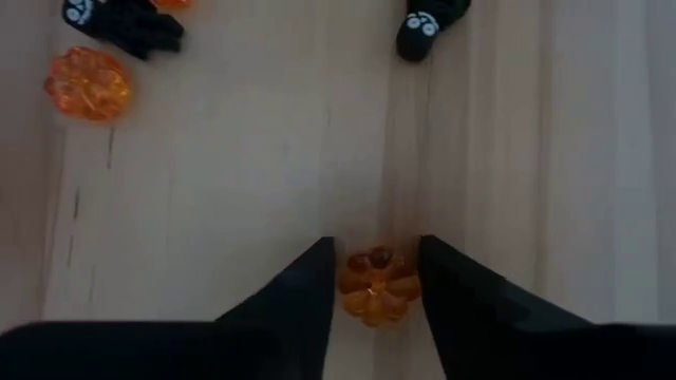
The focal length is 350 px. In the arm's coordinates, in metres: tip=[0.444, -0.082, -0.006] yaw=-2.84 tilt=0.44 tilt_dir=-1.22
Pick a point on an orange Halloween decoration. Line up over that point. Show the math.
Orange Halloween decoration: at (88, 88)
Where the gripper would land: (374, 250)
Gap right in the picture: about -0.093 m
Gap up in the picture: about 0.052 m
Picture right, in the arm's axes = (cos(yaw), sin(yaw)) = (cos(-2.84), sin(-2.84)) = (-0.955, -0.297)
Picture up, in the arm's axes = (-sin(yaw), cos(yaw)) = (0.297, -0.955)
Move = gap right * picture right + gap up * picture up = -0.093 * (-0.955, -0.297) + 0.052 * (0.297, -0.955) = (0.104, -0.022) m
Goal = tip + move = (0.444, -0.082) + (0.104, -0.022) = (0.548, -0.104) m
Distance to move = sqrt(0.104^2 + (-0.022)^2) = 0.106 m
Already lined up (within 0.02 m)? 0.106 >= 0.02, so no
